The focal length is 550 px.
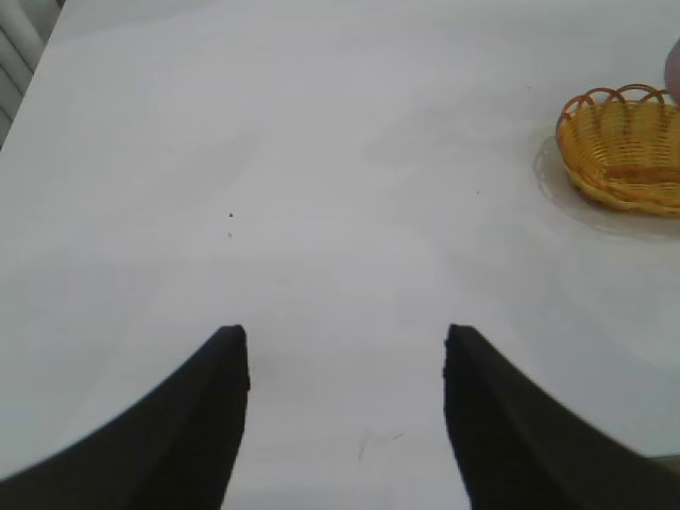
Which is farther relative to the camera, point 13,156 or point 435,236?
point 13,156

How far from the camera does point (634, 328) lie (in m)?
0.36

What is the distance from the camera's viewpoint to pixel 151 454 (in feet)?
0.24

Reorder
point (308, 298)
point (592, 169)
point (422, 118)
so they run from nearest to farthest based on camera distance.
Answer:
point (308, 298)
point (592, 169)
point (422, 118)

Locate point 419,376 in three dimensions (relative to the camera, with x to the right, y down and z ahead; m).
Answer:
(0.045, 0.085, 0.345)

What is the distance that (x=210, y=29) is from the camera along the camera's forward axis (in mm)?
568

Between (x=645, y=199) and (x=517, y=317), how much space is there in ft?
0.42

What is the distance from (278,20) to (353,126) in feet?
0.58

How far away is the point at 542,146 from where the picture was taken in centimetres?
46.7

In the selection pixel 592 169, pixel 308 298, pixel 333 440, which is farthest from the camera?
pixel 592 169

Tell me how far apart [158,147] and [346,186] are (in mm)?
166

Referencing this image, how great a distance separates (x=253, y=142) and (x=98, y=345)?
8.07 inches

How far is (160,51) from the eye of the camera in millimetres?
547

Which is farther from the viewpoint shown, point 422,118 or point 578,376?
point 422,118

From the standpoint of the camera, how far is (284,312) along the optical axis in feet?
1.23

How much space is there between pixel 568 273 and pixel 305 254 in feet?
0.62

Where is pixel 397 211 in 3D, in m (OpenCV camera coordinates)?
(0.040, -0.022, 0.425)

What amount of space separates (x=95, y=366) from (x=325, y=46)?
0.37 m

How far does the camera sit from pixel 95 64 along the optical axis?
0.54 meters

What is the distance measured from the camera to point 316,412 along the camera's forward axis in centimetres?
33.3

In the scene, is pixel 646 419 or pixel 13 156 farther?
pixel 13 156

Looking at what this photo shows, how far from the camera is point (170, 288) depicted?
38.5 cm

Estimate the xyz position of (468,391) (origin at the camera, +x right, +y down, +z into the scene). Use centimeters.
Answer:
(2.3, 2.8, 10.4)
